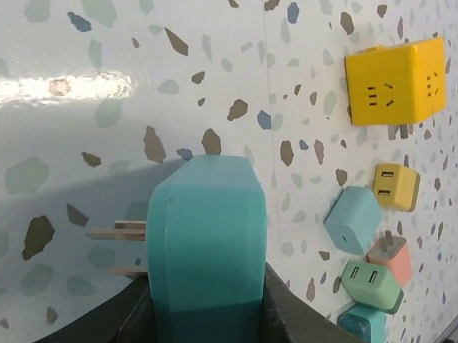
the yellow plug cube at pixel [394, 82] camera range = 0.300 m
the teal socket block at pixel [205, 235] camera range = 0.103 m
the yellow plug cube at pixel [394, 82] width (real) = 0.079 m
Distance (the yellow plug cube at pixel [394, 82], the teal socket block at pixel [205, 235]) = 0.258 m
